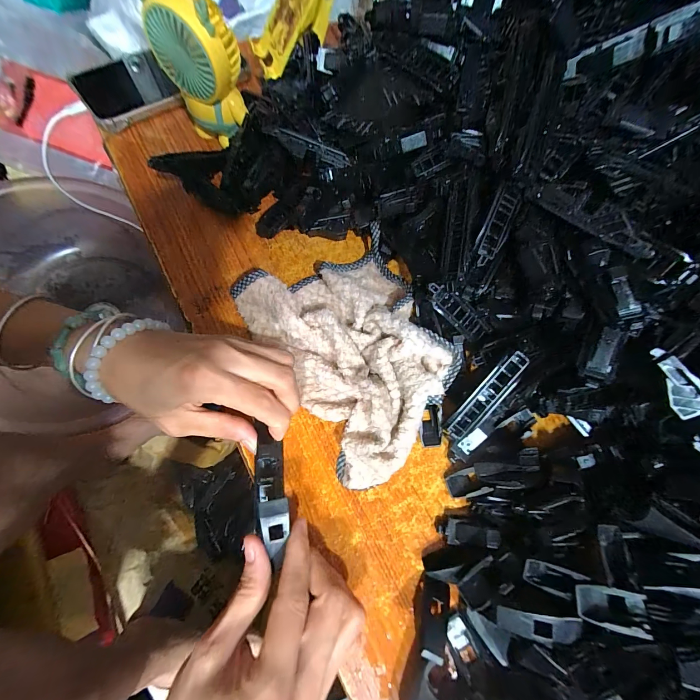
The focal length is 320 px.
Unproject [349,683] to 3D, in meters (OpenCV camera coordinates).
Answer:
(0.000, 0.200, 0.193)

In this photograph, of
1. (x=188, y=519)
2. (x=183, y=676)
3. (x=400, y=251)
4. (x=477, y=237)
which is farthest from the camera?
(x=188, y=519)

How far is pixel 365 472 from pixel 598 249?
201 mm

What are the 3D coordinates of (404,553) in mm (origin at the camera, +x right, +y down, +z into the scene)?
(37, 138, 219)

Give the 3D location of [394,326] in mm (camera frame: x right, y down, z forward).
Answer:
(33, -17, 238)

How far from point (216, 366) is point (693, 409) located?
262mm

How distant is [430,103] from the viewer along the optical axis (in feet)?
0.80

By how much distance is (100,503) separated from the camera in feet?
1.49

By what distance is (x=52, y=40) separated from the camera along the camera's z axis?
0.61 metres

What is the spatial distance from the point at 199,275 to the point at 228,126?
0.489ft

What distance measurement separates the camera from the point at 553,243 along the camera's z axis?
20.6cm

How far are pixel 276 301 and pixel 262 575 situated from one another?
175 mm

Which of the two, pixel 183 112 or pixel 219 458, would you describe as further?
pixel 219 458

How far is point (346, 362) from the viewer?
0.788 ft

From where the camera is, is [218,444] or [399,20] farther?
[218,444]

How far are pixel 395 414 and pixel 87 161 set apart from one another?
0.83 metres

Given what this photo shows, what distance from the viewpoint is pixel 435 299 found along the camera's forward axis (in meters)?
0.24

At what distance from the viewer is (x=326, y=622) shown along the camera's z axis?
16.7cm

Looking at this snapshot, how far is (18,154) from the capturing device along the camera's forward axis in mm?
647

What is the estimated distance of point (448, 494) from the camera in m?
0.23

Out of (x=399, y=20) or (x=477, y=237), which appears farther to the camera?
(x=399, y=20)

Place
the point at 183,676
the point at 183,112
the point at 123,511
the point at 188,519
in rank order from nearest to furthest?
the point at 183,676
the point at 183,112
the point at 123,511
the point at 188,519

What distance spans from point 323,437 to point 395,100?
0.866ft
